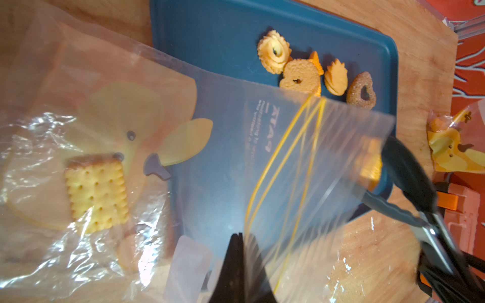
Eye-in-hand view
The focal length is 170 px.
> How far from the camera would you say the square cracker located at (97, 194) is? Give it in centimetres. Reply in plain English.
Seen from the camera, the square cracker located at (97, 194) lies at a depth of 12.5 cm.
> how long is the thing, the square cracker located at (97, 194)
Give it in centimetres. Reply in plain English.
The longest measurement of the square cracker located at (97, 194) is around 4.9 cm.
